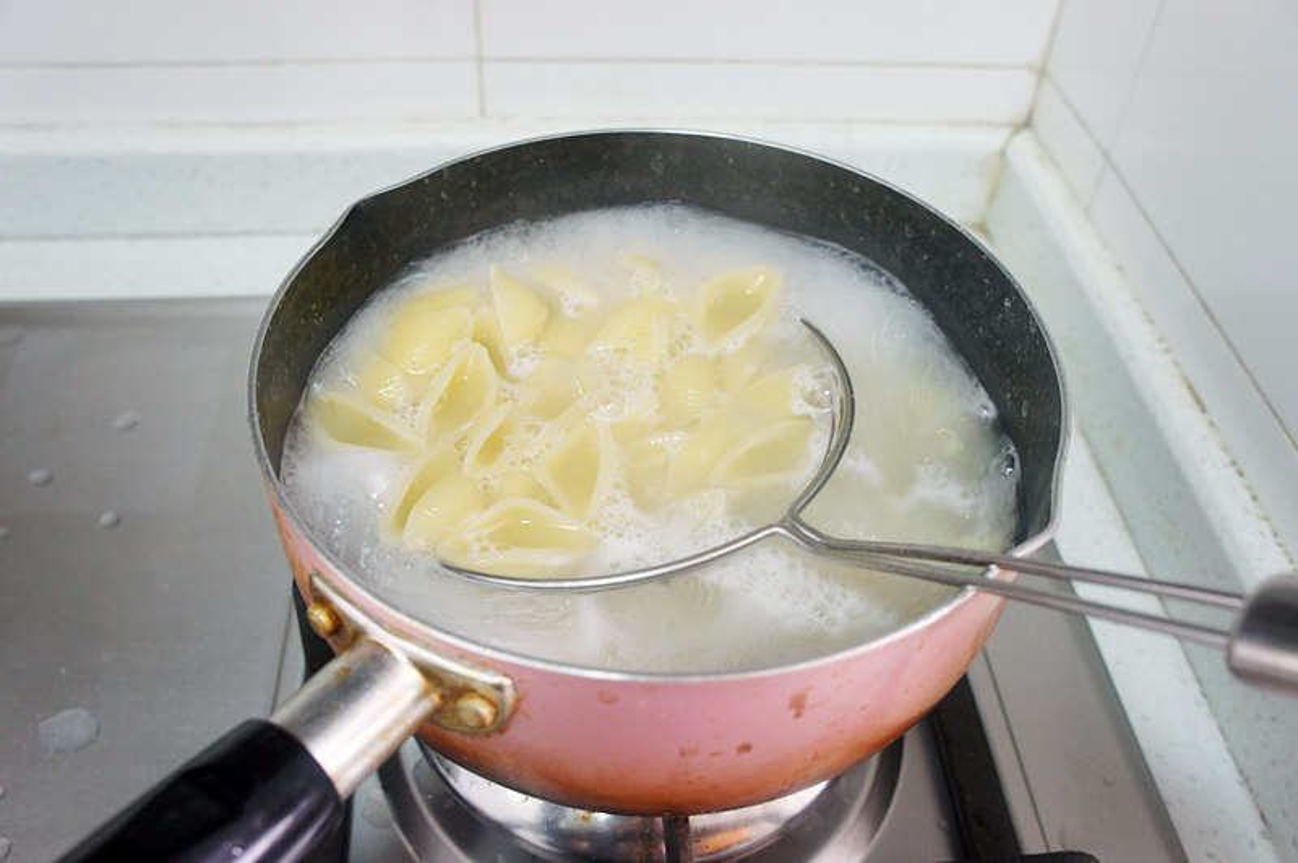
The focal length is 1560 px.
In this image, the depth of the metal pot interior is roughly 403 mm.
